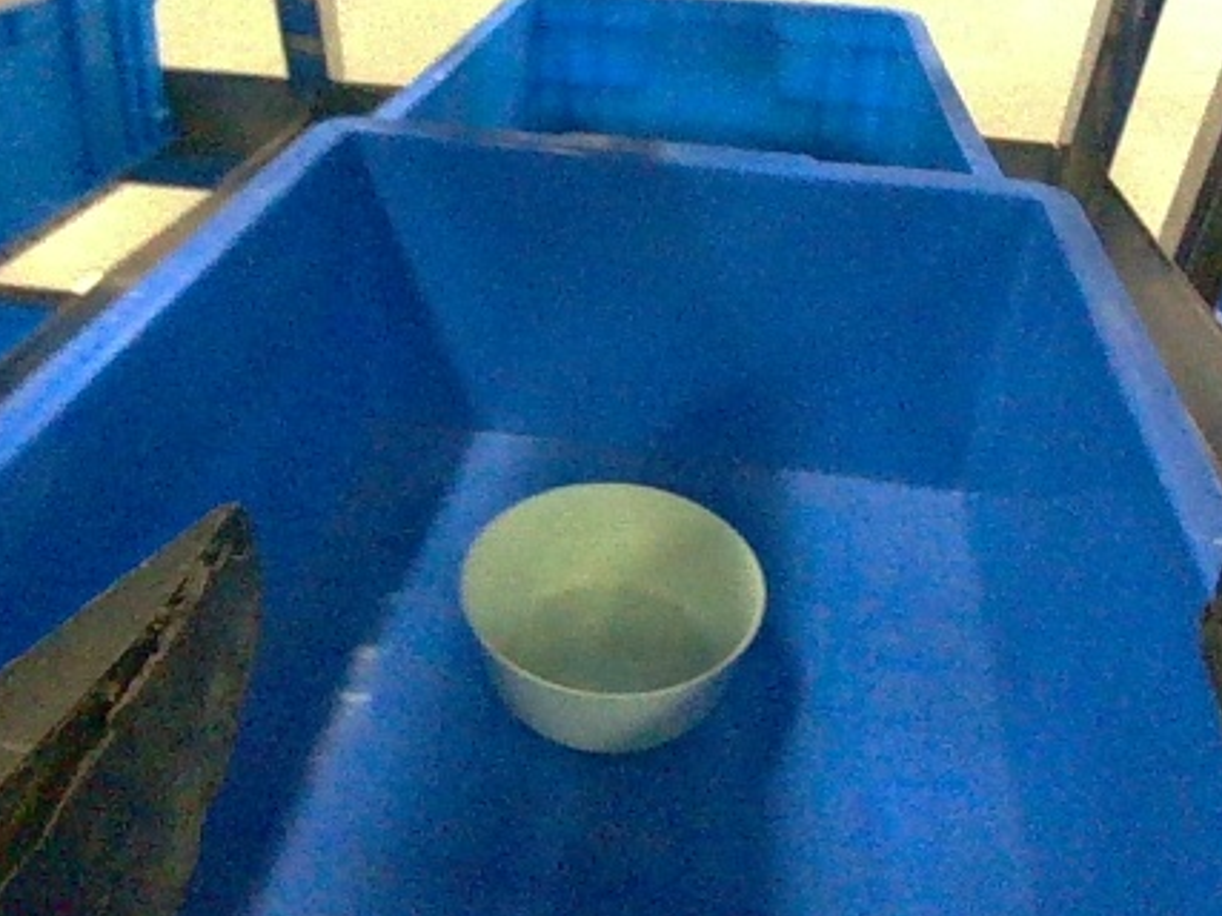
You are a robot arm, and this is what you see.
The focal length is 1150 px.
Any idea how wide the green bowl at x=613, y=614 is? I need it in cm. 11.8 cm.
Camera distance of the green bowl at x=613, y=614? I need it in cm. 49.9 cm.
